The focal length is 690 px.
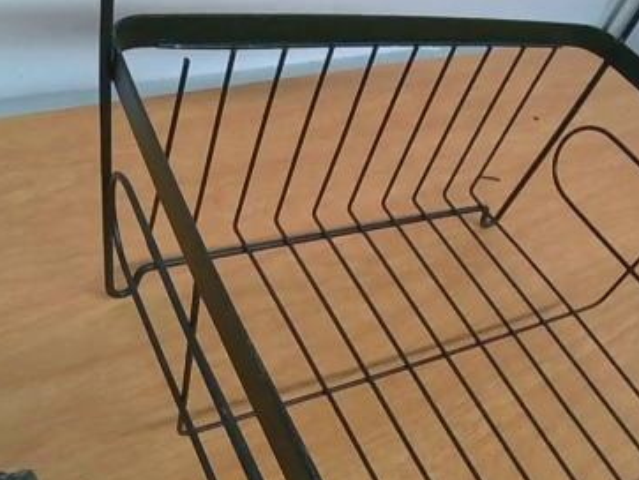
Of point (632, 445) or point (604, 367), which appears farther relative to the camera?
point (604, 367)

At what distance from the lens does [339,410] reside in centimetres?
35.8

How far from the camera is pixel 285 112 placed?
21.17 inches

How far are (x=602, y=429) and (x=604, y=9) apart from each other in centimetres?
62.8

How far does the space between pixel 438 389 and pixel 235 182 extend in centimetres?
19.1

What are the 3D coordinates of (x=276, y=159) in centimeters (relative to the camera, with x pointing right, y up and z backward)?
(-3.0, 5.7, -49.5)

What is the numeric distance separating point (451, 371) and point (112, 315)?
0.194 metres

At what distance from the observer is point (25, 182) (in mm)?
416

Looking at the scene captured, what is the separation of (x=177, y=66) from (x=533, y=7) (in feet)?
1.407

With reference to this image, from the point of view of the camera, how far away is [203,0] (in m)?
0.516

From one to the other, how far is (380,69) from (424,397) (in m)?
0.336

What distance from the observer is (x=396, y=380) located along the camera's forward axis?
385 millimetres

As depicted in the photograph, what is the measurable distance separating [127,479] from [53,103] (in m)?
0.295

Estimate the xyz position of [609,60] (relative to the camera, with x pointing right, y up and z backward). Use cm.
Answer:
(17.5, 10.7, -41.7)

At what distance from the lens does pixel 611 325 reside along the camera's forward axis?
467 mm

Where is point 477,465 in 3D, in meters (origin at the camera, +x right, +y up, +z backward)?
(0.084, -0.120, -0.360)

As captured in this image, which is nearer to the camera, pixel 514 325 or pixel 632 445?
pixel 632 445

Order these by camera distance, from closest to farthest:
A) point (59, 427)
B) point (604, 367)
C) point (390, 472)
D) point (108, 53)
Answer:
point (108, 53)
point (59, 427)
point (390, 472)
point (604, 367)

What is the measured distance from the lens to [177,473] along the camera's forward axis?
315mm

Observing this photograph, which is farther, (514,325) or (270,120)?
(270,120)

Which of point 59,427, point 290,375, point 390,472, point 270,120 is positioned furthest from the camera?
point 270,120

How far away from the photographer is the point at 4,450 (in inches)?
11.89

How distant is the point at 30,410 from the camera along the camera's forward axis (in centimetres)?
31.8
